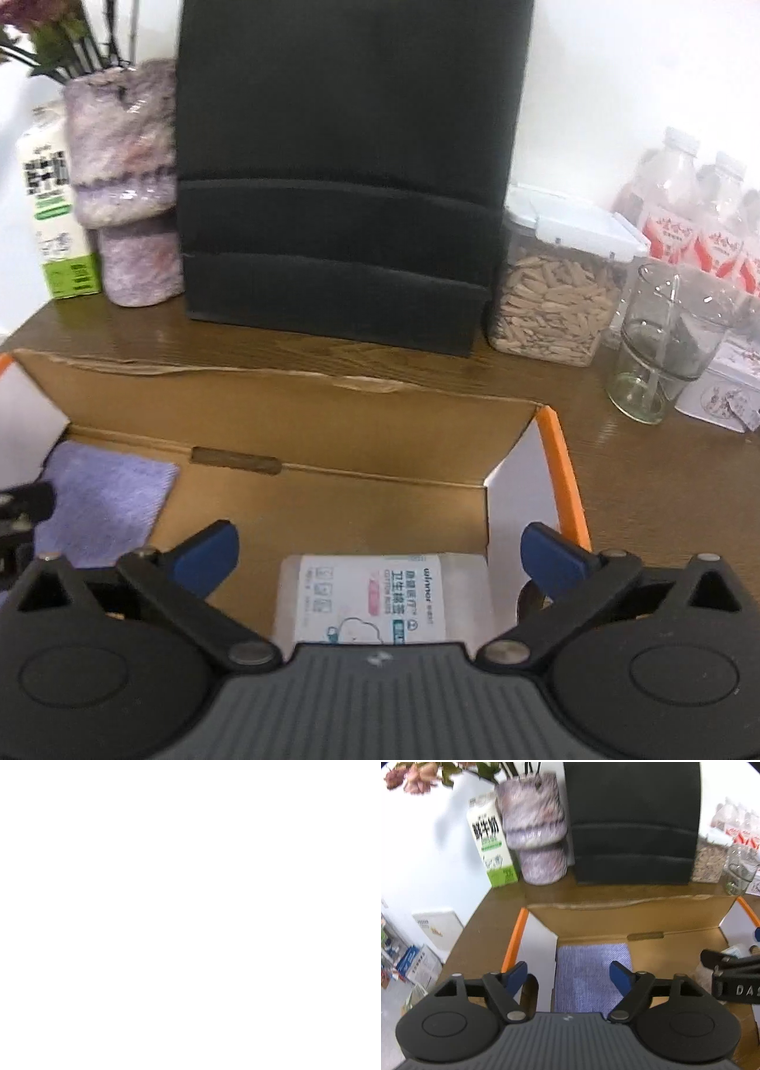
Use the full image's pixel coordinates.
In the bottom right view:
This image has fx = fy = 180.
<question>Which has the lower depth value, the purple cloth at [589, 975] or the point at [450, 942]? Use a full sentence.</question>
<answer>Between the purple cloth at [589, 975] and the point at [450, 942], the lens is nearest to the purple cloth at [589, 975].</answer>
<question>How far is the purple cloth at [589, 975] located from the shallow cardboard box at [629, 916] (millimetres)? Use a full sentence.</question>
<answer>The estimated distance from the shallow cardboard box at [629, 916] to the purple cloth at [589, 975] is 93 millimetres.</answer>
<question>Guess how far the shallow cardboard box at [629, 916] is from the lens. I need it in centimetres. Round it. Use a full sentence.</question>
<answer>In camera coordinates, the shallow cardboard box at [629, 916] has a depth of 23 centimetres.</answer>
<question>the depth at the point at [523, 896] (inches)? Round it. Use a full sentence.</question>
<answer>The z-distance from the camera to the point at [523, 896] is 15 inches.</answer>
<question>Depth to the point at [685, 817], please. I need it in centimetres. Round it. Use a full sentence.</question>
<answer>The point at [685, 817] has a depth from the camera of 24 centimetres.</answer>
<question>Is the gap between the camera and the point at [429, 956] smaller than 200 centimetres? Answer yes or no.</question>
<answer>Yes.</answer>
